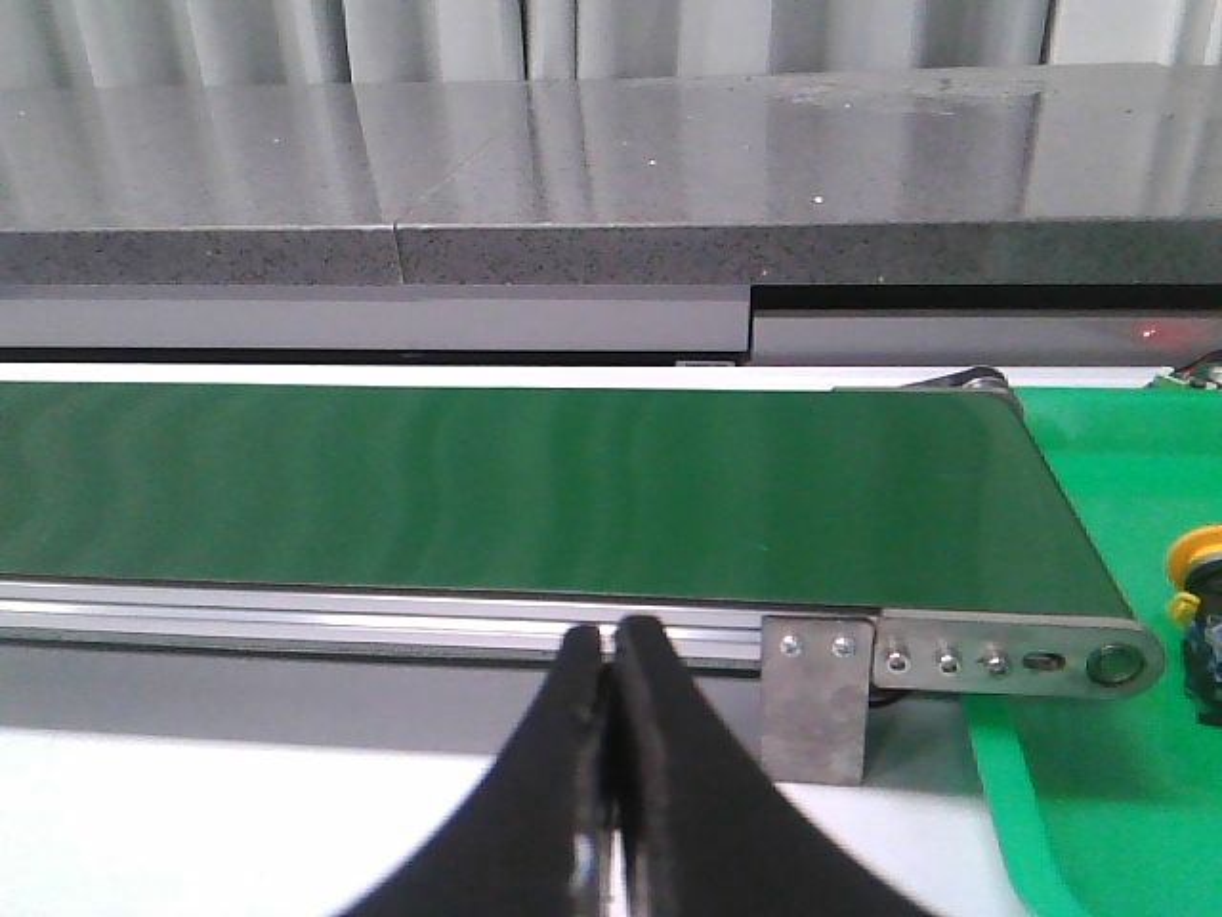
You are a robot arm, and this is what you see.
From the lens, the green tray at column 1104, row 791 is about 30.7 cm away.
Width-wise, the metal bracket at column 812, row 658 comes in at 3.3 cm.
distance from the green tray at column 1104, row 791 to the metal bracket at column 812, row 658 is roughly 10.8 cm
Along the camera's viewing axis, the metal bracket at column 812, row 658 is 29.4 cm out.
